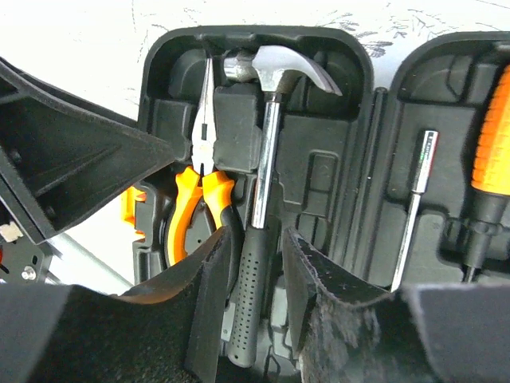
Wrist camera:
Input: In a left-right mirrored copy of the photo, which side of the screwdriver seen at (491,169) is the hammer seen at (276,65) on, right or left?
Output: right
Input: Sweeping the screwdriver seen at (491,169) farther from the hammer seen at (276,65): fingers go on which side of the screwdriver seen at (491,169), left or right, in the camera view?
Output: left
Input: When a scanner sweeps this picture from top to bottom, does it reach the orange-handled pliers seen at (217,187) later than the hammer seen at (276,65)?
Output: yes
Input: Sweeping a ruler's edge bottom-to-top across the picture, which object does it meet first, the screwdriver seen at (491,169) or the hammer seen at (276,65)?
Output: the screwdriver
